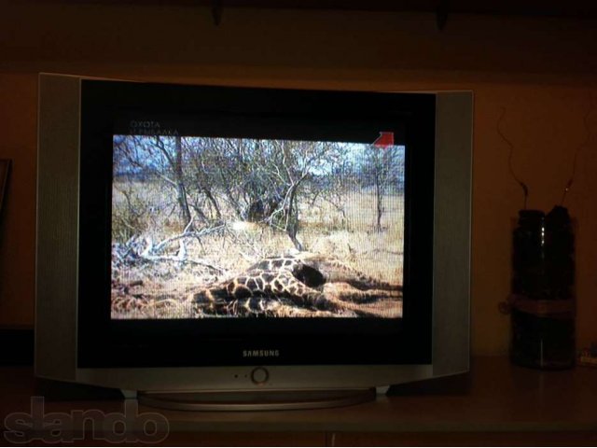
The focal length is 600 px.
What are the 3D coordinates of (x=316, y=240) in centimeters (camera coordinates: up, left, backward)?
(-4, -4, -134)

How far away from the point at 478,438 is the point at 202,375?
0.60 m

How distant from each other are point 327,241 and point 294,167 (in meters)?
0.18

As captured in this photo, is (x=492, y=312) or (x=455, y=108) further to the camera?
(x=492, y=312)

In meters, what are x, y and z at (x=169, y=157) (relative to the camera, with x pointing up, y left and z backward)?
(0.15, 0.28, -1.31)

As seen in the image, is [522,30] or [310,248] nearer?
[310,248]

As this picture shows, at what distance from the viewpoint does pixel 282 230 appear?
1335mm

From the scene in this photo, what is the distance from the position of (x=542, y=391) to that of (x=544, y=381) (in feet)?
0.29

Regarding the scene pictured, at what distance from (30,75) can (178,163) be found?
27.4 inches

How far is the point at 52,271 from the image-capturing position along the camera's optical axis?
1276 mm

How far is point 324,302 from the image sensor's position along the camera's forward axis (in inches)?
53.2

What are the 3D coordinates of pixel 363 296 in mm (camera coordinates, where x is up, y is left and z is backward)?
(-165, -148, -1358)

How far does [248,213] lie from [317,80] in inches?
23.7

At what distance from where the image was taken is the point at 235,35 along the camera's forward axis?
1.74 m

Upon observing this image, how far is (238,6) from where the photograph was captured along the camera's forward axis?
173 centimetres

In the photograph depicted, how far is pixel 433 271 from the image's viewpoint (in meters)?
1.38

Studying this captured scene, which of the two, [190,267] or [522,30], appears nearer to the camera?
[190,267]

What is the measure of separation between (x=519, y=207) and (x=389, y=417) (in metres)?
0.86

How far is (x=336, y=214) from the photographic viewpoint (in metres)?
1.35

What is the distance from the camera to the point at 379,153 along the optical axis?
4.48 ft

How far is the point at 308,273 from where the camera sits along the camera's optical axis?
134 cm
